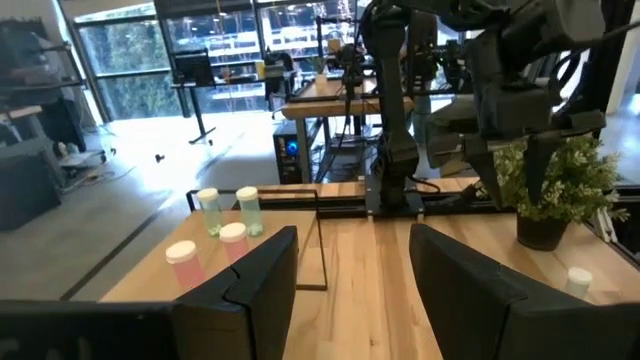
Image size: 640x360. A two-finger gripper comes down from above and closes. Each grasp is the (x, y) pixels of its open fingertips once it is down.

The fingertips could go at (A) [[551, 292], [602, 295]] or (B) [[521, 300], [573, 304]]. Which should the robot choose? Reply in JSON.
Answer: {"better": "A", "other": "misses"}

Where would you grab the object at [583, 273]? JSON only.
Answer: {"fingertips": [[554, 284], [596, 299]]}

